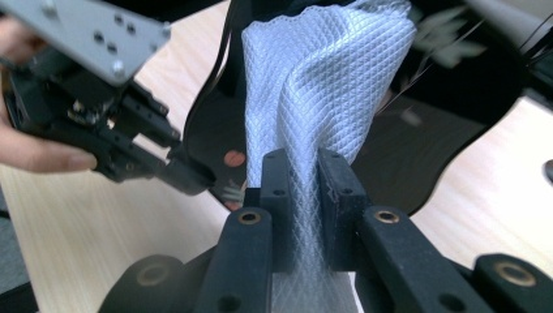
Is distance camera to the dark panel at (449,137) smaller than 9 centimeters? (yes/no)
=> No
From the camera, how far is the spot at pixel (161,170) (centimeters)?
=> 20.6 centimeters
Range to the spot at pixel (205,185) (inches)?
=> 8.9 inches
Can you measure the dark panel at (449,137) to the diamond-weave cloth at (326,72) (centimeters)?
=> 12.1 centimeters
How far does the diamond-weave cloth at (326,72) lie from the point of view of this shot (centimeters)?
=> 9.8 centimeters
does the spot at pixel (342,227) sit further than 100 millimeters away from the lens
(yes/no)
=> No
